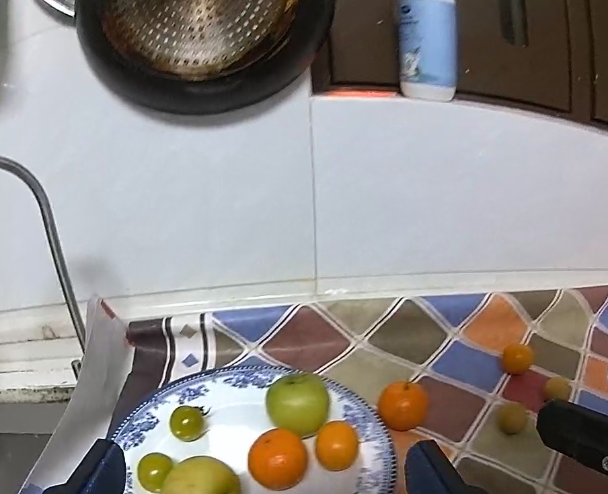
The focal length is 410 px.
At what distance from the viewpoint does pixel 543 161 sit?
42.0cm

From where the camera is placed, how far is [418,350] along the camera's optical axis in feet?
1.34

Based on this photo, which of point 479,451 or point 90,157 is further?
point 90,157

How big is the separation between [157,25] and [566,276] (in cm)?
53.6

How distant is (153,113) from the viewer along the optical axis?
36.0 centimetres

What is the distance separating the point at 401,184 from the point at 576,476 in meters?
0.31

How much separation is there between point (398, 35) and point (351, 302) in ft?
1.01

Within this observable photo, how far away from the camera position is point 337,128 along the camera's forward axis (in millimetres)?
388

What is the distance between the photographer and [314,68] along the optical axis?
0.43 meters

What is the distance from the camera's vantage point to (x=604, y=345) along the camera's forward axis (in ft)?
1.34

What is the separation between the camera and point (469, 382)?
1.170 ft

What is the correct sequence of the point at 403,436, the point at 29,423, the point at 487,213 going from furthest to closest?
the point at 487,213 > the point at 29,423 > the point at 403,436

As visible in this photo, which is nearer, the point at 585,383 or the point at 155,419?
the point at 155,419

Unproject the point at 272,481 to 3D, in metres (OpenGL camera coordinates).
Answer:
(-0.018, -0.148, -0.232)

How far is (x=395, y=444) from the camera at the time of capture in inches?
11.28

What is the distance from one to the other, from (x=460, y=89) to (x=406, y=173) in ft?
0.50

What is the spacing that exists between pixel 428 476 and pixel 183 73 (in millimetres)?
334

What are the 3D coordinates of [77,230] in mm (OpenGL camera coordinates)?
(-232, 26, -385)

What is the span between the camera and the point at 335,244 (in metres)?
0.43

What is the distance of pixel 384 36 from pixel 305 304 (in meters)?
0.32

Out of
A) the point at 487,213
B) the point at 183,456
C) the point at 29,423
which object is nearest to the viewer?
the point at 183,456

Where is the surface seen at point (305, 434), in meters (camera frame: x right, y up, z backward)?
(0.002, -0.136, -0.280)

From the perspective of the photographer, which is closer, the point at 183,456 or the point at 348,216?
the point at 183,456
